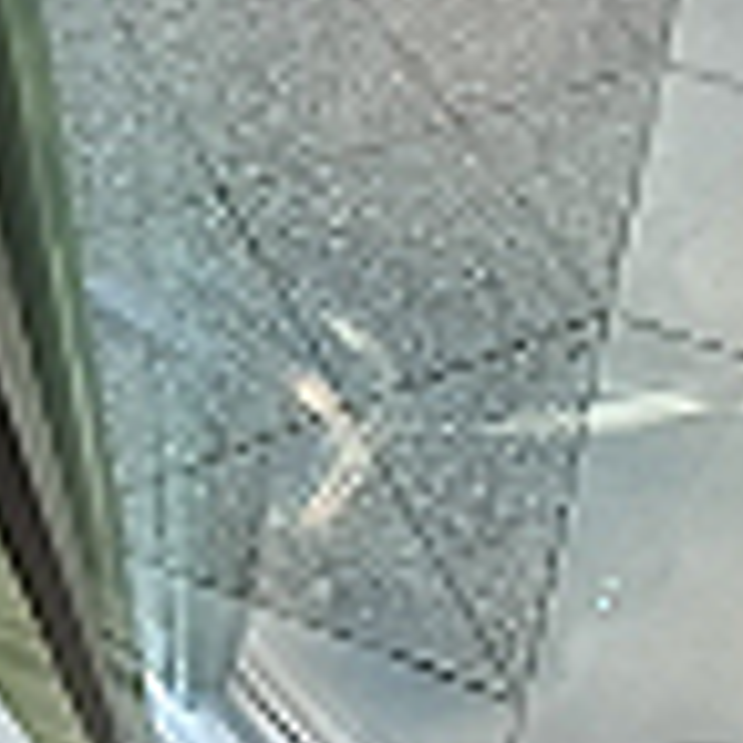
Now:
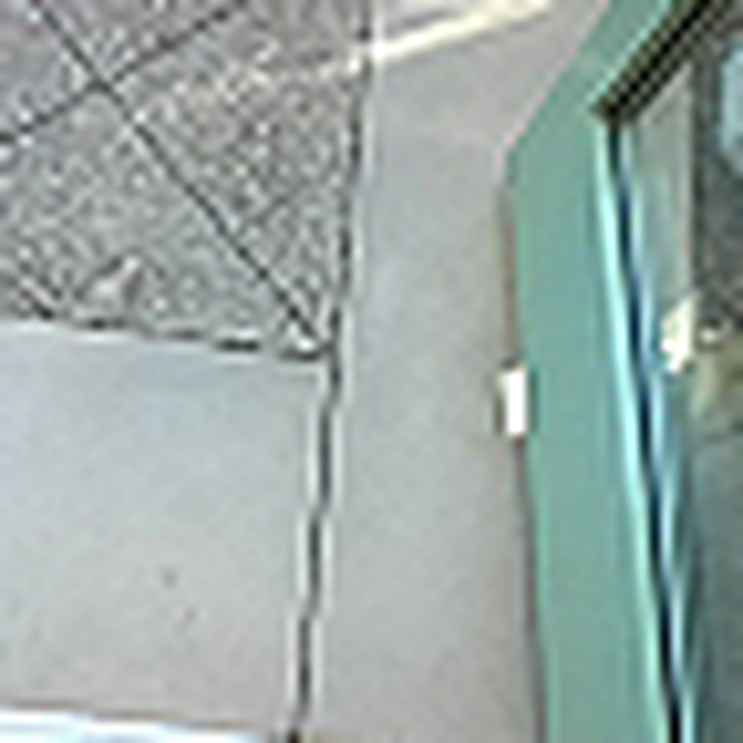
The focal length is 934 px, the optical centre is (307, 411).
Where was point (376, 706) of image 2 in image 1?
out of view
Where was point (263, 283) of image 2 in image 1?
[463, 614]
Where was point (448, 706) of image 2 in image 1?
out of view
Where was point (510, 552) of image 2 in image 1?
out of view
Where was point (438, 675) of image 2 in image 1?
out of view
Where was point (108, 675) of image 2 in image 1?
out of view
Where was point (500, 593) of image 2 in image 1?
out of view
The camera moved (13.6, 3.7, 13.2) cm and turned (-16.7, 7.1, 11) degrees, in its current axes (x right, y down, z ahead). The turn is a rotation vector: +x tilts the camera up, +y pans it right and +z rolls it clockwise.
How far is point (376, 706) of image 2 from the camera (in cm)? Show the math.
Same point in image 1: out of view, so can't triangulate
Depth by eye: about 118.9 cm
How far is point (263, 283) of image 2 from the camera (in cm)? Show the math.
Same point in image 1: (463, 614)
Lens distortion: small
With the camera's turn undone = (463, 614) rotated by (16.7, -7.1, -11) degrees = (353, 318)
Shift in x = 353 - 263 = 90 px
Pixels from centre = 353 - 307 = 46 px
Depth = (focal length * move right - pixels from centre * move ahead) / shift = (934 * 13.6 - 46 * 13.2) / 90 = (12702.4 - 607.2) / 90 = 12095.2 / 90 = 134.4 cm
